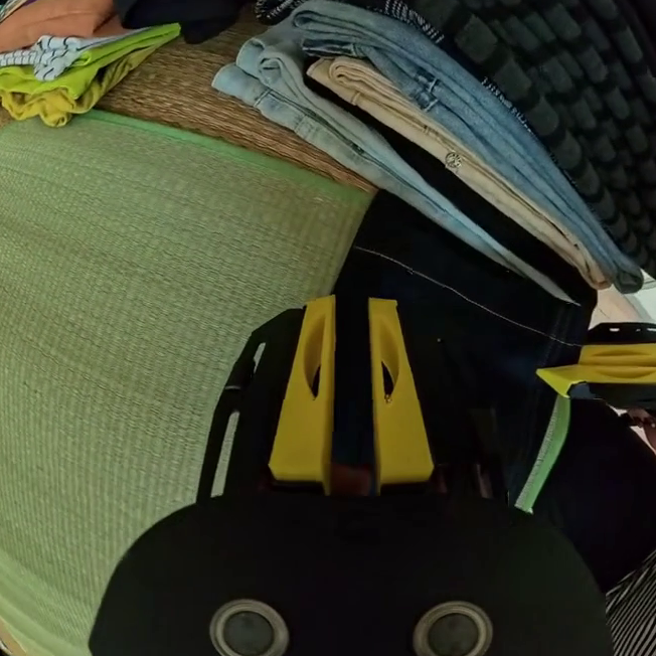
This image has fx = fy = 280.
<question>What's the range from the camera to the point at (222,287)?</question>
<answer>21.6 centimetres</answer>
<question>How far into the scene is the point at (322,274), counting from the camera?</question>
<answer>23.0 centimetres</answer>
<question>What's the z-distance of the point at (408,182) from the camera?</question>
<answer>23.1 centimetres</answer>
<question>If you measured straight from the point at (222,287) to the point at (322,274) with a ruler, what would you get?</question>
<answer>8.1 centimetres</answer>
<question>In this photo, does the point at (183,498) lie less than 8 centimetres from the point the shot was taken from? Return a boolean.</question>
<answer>False</answer>
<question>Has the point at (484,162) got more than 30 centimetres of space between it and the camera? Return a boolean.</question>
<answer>False</answer>
